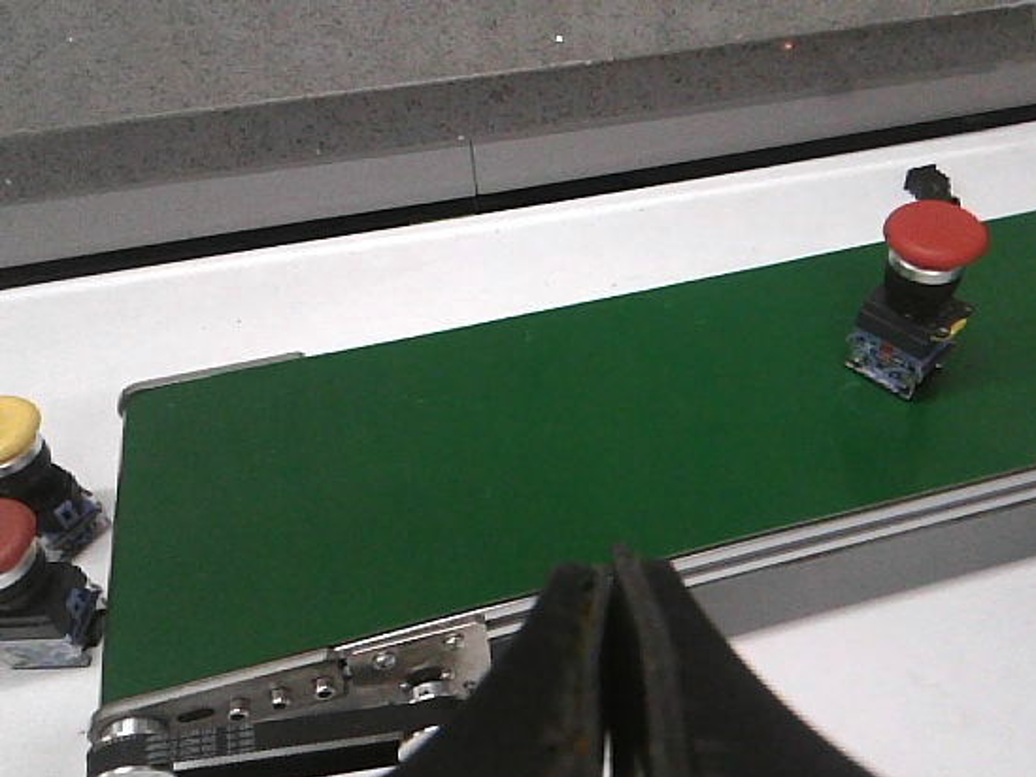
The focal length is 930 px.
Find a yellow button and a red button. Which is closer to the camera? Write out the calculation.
Yellow button: at (19, 413), depth: about 39.5 cm
Red button: at (933, 234), depth: about 35.4 cm
Depths: 35.4 < 39.5
Answer: red button
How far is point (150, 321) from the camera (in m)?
0.540
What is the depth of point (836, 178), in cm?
63.7
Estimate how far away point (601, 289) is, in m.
0.562
